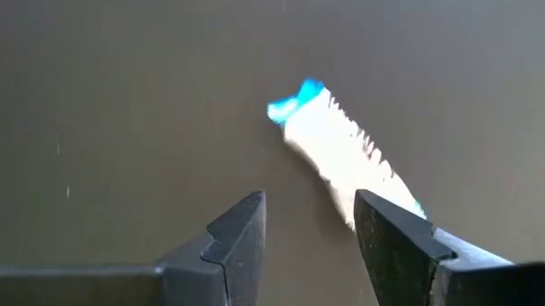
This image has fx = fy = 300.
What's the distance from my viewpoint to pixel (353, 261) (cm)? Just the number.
15
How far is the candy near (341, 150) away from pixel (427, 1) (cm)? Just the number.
9
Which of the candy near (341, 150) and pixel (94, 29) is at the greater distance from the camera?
pixel (94, 29)
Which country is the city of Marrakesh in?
Morocco
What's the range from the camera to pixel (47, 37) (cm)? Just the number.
17
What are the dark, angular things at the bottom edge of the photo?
The gripper's jaws
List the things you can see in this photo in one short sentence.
There is a small white item with blue ends, a plain dark surface and two dark gripper jaws.
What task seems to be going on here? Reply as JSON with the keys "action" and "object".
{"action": "picking up", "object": "small white and blue item"}
